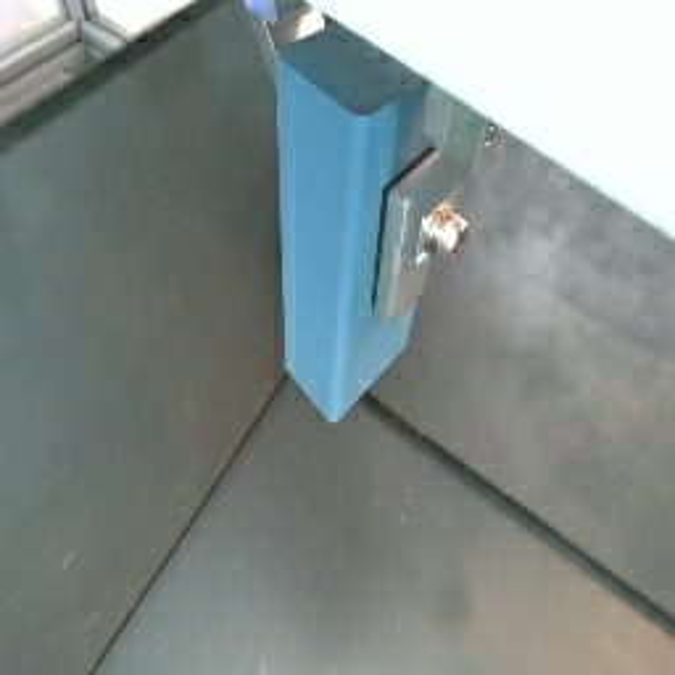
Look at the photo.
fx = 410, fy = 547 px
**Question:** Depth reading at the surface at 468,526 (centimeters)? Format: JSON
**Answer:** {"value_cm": 31.9}

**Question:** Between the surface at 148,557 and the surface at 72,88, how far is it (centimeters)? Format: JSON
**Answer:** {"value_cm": 24.2}

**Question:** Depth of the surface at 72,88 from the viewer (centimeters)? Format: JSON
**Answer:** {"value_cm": 27.1}

